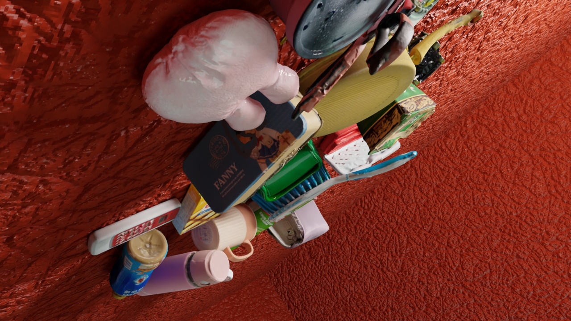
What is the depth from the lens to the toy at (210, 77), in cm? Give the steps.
Edges: (142, 77), (299, 78)
Real span across the view ≈ 14.0 cm
Apparent span = √((299 - 142)² + (78 - 77)²) = 157 px
Focal length ≈ 410 px
Distance from the camera = focal length · real span / apparent span = 410 · 14.0 / 157 = 36.6 cm
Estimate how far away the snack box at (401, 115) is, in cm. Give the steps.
Edges: (365, 141), (428, 96)
Real span across the view ≈ 13.7 cm
Apparent span = √((428 - 365)² + (141 - 96)²) = 77 px
Distance from the camera = focal length · real span / apparent span = 410 · 13.7 / 77 = 72.9 cm
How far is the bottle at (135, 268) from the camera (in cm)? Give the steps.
Edges: (159, 230), (112, 295)
Real span across the view ≈ 13.5 cm
Apparent span = √((159 - 112)² + (295 - 230)²) = 80 px
Distance from the camera = focal length · real span / apparent span = 410 · 13.5 / 80 = 69.2 cm
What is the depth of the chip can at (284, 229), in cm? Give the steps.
Edges: (256, 225), (327, 225)
Real span across the view ≈ 15.4 cm
Apparent span = 327 - 256 = 71 px
Distance from the camera = focal length · real span / apparent span = 410 · 15.4 / 71 = 88.9 cm
